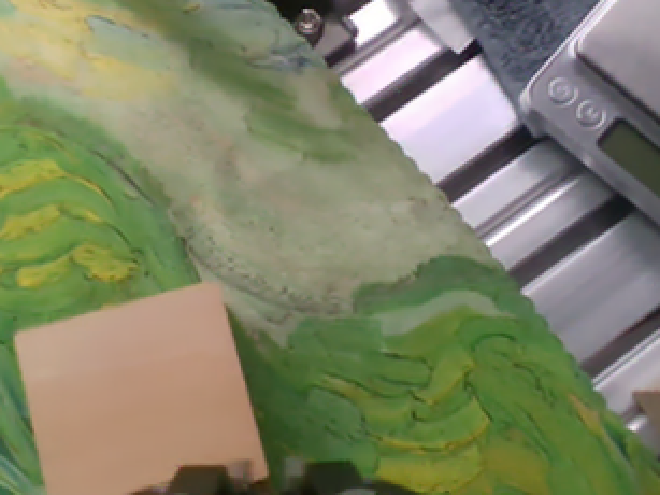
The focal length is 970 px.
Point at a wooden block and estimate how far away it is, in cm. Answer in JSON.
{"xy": [140, 412], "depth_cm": 27.1}
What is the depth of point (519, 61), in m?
0.35
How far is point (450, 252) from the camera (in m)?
0.34
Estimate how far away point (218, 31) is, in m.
0.33
